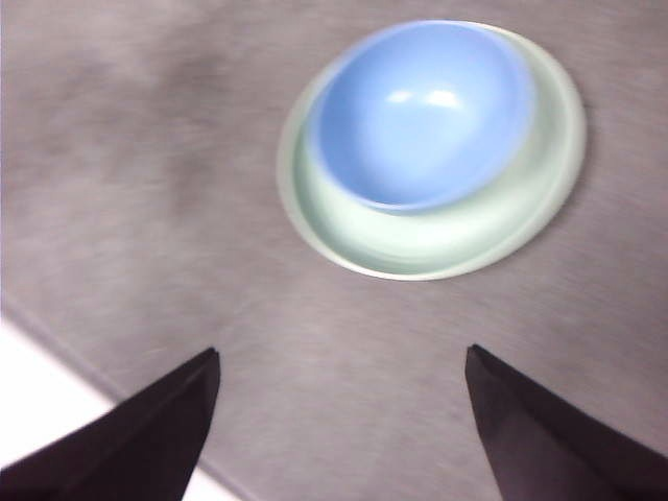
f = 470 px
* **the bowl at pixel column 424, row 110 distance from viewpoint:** 36.4 centimetres
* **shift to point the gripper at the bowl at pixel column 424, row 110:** 6.3 centimetres to the right, 4.1 centimetres up
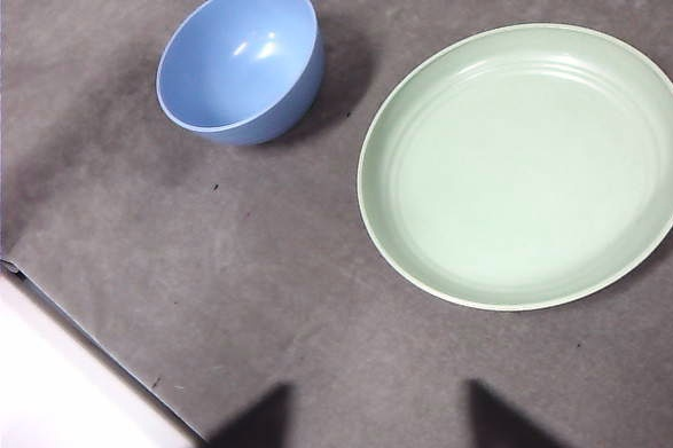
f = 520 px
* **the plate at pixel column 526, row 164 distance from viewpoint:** 34.2 centimetres
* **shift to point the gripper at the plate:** 9.9 centimetres to the right, 1.6 centimetres up
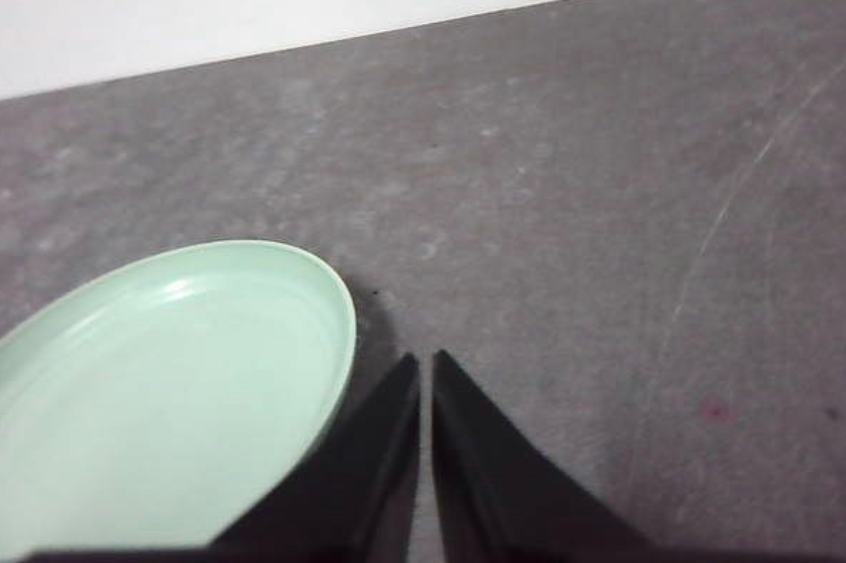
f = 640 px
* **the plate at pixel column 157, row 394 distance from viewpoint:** 30.8 centimetres
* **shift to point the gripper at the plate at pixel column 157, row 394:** 12.7 centimetres to the left, 11.7 centimetres down
